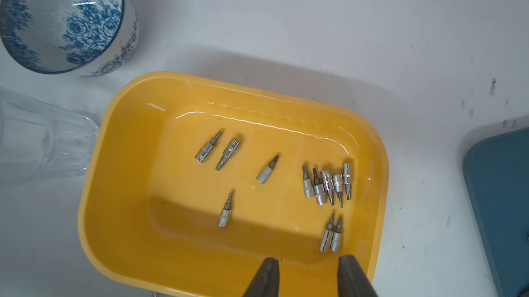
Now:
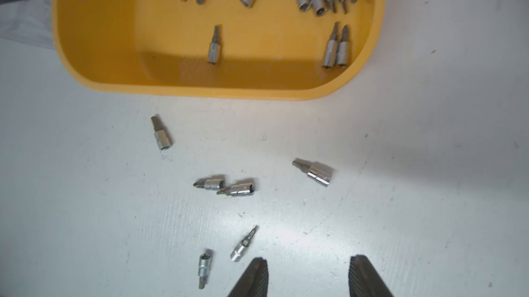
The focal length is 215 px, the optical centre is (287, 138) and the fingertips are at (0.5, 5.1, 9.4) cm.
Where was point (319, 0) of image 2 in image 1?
[323, 196]
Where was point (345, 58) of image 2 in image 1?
[337, 247]
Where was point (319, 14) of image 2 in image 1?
[321, 203]
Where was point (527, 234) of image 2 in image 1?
out of view
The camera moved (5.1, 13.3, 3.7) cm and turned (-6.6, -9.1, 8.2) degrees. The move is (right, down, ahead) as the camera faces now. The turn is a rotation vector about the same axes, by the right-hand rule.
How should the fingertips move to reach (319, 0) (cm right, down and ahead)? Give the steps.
Match in image 1: (323, 196)
Lens distortion: small, but non-square pixels can throw off triangulation
Depth by eye ≈ 18.4 cm
Right of the camera ≈ 2.8 cm
Down from the camera ≈ -11.1 cm
From the fingertips = (right, down, depth) - fingertips = (2.8, -11.1, 18.4) - (0.5, 5.1, 9.4) = (2.3, -16.2, 9.0) cm
Between the fingers? no
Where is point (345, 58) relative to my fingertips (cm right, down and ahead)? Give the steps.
Match in image 1: (337, 247)
Lens distortion: small, but non-square pixels can throw off triangulation
Depth by eye ≈ 18.3 cm
Right of the camera ≈ 5.0 cm
Down from the camera ≈ -6.3 cm
From the fingertips = (right, down, depth) - fingertips = (5.0, -6.3, 18.3) - (0.5, 5.1, 9.4) = (4.5, -11.4, 8.9) cm
Between the fingers? no
